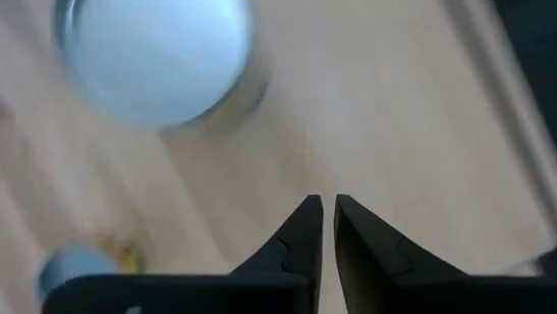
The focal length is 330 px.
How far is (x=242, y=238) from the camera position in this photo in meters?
0.26

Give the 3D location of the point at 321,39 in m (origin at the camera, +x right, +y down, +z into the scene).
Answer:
(0.027, -0.073, 0.203)

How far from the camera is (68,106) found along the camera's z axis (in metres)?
0.26

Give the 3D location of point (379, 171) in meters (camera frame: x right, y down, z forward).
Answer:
(0.065, 0.010, 0.208)

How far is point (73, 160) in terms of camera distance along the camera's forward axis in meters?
0.27

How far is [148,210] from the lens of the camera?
0.27m

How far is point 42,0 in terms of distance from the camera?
0.843ft

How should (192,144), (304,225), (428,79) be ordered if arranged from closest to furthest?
1. (304,225)
2. (428,79)
3. (192,144)

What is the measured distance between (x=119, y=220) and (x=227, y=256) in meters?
0.09

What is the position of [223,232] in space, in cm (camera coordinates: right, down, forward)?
(-4.3, 6.0, 26.4)

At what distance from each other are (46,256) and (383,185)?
267 mm

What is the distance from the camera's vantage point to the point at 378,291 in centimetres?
6.0

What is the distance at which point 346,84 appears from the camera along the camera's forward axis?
0.20 m

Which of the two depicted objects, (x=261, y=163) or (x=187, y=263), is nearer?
(x=261, y=163)

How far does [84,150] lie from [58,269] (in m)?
0.09

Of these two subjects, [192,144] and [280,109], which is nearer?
[280,109]

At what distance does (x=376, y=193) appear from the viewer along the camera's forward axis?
209 mm

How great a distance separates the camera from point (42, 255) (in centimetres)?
27.1

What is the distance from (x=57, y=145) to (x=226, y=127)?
14.9 centimetres

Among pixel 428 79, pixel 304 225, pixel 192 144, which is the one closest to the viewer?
pixel 304 225

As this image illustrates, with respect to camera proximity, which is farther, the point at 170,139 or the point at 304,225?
the point at 170,139

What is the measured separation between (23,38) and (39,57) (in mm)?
18

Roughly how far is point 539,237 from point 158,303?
259 millimetres
